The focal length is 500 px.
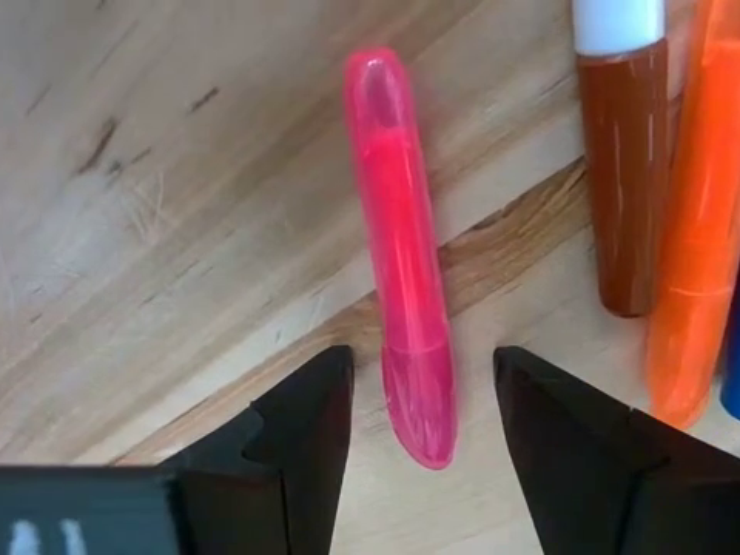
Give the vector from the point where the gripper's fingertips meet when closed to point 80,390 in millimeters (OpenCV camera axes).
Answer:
(-77, 5, 1)

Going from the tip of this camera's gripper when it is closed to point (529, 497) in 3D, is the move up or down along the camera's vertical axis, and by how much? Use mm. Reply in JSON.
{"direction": "down", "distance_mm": 19}

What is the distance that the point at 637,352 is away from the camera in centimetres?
10.0

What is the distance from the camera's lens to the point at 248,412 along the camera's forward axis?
71 mm

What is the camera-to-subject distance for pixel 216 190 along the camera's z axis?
0.279 feet

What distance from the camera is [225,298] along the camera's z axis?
0.316 ft

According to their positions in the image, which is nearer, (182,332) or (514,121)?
(514,121)

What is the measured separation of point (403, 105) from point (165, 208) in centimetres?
4.4

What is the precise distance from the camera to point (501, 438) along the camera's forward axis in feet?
0.38

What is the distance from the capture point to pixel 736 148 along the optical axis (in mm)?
71

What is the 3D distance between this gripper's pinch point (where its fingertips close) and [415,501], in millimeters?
42

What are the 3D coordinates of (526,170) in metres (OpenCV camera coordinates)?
(0.026, -0.018, 0.081)

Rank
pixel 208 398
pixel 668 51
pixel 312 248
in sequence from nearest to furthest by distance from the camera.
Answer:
1. pixel 668 51
2. pixel 312 248
3. pixel 208 398

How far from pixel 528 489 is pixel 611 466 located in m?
0.03

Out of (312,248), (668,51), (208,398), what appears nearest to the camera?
(668,51)

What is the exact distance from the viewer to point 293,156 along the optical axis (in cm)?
8.1

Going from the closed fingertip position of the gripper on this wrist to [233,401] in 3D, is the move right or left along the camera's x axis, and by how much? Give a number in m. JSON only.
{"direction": "left", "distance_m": 0.044}

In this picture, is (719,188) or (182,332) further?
(182,332)

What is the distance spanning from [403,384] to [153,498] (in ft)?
0.21

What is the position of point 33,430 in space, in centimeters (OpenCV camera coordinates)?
(-7.8, 3.6, 11.8)

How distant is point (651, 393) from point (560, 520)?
3.8cm

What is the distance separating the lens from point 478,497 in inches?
4.95

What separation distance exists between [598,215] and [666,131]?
0.050ft

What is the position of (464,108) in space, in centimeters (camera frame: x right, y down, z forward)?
(1.5, -2.6, 7.6)

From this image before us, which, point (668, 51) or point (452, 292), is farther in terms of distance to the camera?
point (452, 292)

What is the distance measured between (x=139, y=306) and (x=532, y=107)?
8.0cm

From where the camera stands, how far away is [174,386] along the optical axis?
0.11 m
